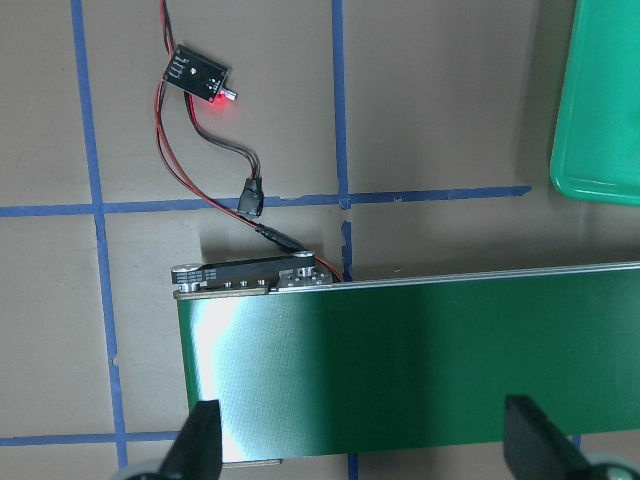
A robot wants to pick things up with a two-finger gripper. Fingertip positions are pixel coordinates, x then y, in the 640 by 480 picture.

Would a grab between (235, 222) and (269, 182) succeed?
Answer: No

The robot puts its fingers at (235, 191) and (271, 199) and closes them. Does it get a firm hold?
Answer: Yes

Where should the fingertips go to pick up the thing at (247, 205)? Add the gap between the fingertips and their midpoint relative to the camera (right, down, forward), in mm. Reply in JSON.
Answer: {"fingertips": [[231, 192], [275, 203]], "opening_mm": 44, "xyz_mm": [-67, -42, 449]}

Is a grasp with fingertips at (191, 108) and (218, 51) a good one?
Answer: Yes

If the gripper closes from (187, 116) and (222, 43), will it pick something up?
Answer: Yes

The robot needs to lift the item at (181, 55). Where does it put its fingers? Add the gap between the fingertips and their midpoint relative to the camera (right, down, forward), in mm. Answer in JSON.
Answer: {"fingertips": [[192, 108], [217, 50]], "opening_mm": 57, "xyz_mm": [-109, -151, 431]}

